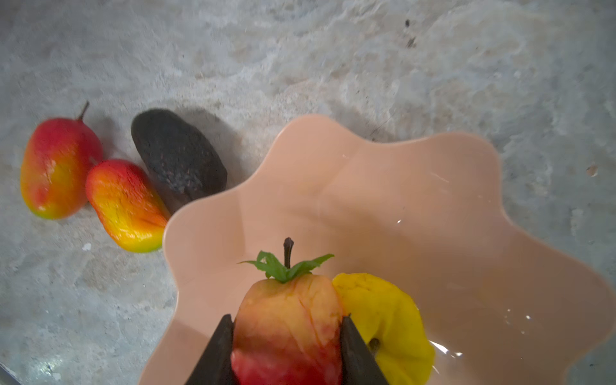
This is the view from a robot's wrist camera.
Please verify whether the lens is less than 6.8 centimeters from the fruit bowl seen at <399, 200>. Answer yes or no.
no
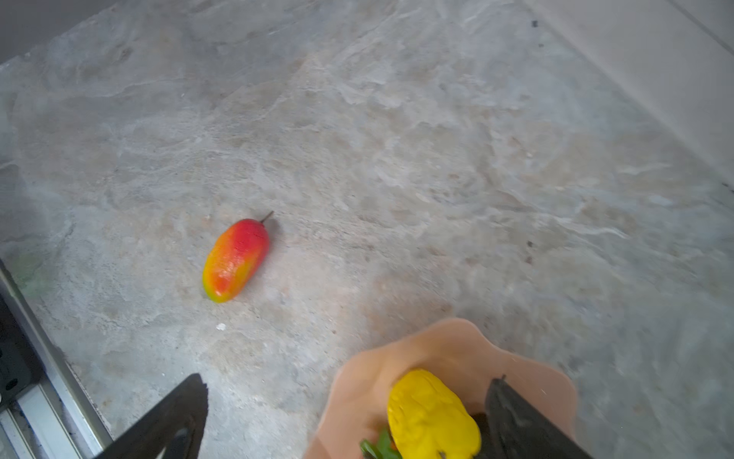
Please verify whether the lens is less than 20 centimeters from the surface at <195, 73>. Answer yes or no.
no
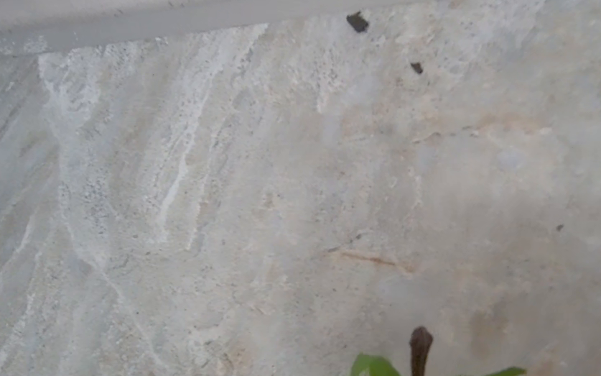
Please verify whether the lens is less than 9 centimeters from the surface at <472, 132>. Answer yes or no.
no
